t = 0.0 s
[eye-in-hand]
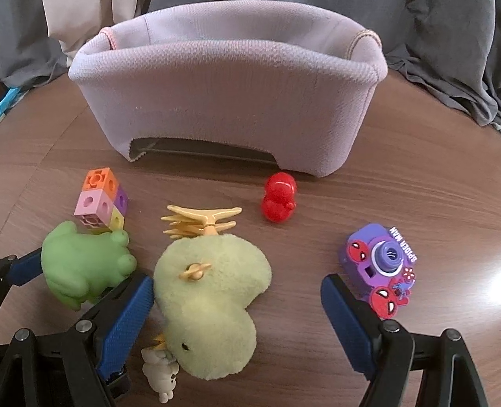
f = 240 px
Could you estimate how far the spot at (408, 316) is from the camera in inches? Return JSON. {"answer_in": 5.1}
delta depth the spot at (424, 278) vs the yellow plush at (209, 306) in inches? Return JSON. {"answer_in": 1.9}
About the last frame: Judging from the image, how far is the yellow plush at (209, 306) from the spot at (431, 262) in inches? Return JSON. {"answer_in": 6.9}
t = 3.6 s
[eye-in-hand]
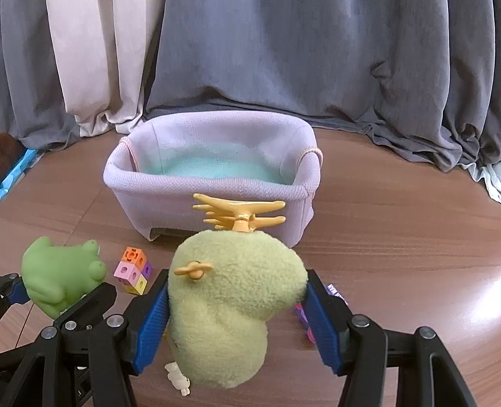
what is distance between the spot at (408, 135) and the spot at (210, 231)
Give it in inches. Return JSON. {"answer_in": 19.6}
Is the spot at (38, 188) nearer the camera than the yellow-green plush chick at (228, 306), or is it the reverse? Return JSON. {"answer": "yellow-green plush chick at (228, 306)"}
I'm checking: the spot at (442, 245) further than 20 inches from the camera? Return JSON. {"answer": false}
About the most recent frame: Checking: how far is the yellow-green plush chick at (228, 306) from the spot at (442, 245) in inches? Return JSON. {"answer_in": 14.0}
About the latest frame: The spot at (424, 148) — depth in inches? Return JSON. {"answer_in": 16.0}
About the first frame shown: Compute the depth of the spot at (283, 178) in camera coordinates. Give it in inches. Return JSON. {"answer_in": 6.1}
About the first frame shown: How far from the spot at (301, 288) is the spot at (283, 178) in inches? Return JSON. {"answer_in": 2.8}
